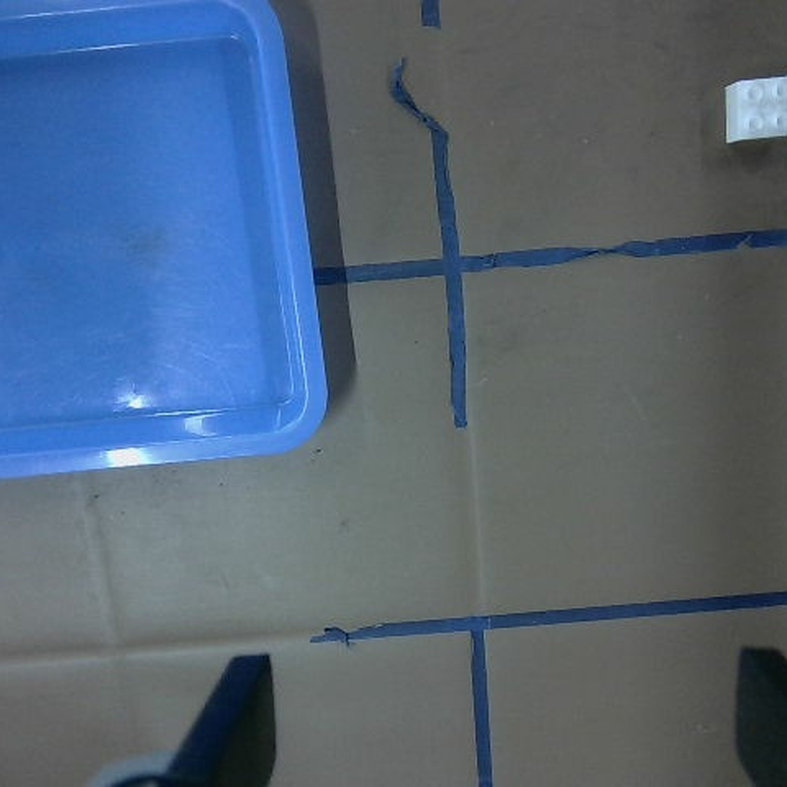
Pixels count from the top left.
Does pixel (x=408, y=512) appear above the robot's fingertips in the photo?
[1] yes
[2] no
1
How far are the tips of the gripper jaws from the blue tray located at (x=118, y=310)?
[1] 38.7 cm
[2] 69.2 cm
1
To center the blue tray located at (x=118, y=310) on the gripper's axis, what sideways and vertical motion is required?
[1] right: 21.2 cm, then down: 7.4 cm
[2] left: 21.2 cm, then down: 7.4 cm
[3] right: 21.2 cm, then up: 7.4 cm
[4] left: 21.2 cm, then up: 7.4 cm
4
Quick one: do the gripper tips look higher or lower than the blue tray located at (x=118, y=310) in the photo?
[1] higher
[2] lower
2
